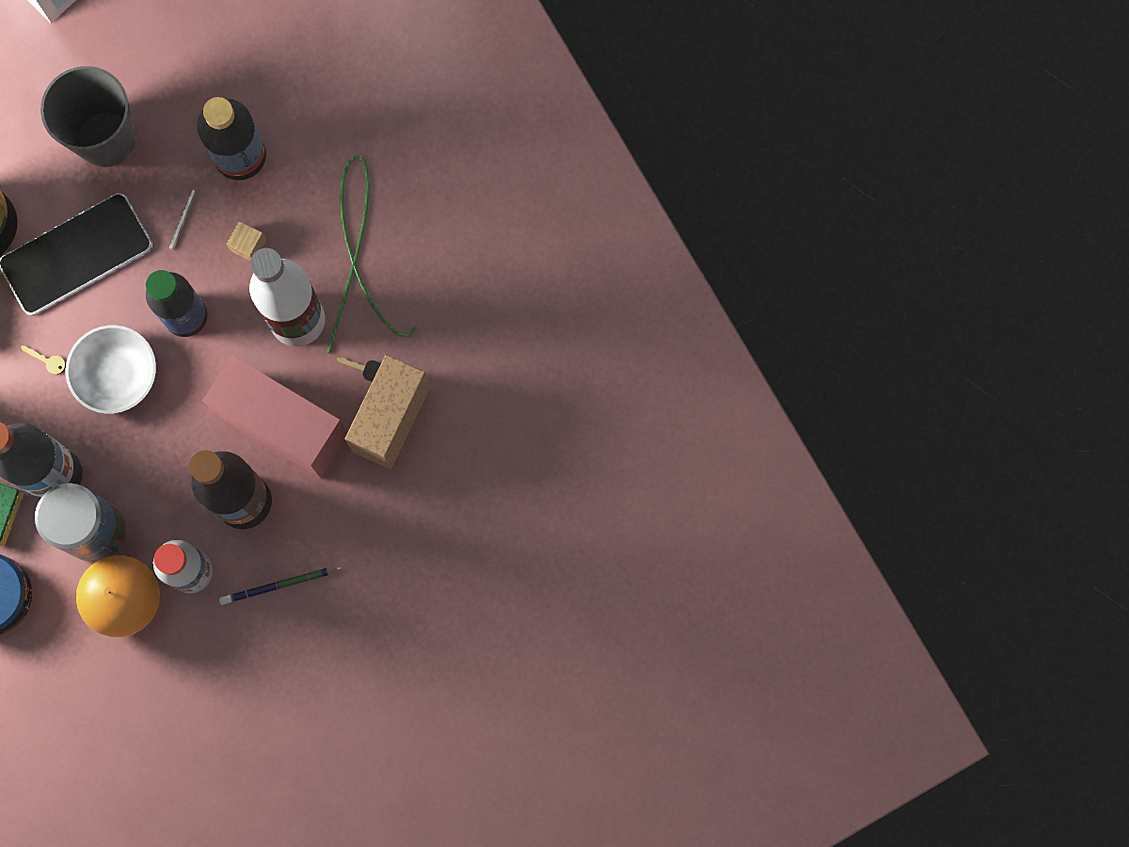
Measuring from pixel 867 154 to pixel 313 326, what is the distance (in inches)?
44.35

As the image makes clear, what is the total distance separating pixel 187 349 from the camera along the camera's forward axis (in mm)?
2112

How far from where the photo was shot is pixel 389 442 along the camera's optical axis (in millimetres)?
2010

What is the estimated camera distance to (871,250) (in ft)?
9.41

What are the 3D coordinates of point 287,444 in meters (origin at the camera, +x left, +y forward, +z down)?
(0.282, 2.007, 0.022)

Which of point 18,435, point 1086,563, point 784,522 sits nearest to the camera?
point 18,435

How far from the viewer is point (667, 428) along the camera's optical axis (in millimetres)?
2098

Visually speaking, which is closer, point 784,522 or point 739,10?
point 784,522

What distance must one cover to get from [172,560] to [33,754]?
0.27 metres

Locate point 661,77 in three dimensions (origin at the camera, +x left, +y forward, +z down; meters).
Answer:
(-0.144, 2.915, -0.512)

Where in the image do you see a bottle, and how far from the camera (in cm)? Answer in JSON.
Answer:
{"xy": [230, 488], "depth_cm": 191.3}

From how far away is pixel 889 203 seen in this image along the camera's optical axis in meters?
2.88

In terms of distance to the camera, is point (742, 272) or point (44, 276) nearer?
point (44, 276)

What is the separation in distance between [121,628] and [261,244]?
43.7 cm

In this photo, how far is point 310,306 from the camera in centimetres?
201.4

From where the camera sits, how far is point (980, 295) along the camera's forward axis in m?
2.86

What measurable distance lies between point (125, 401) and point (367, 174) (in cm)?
35.7

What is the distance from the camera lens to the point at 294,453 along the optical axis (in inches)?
78.96
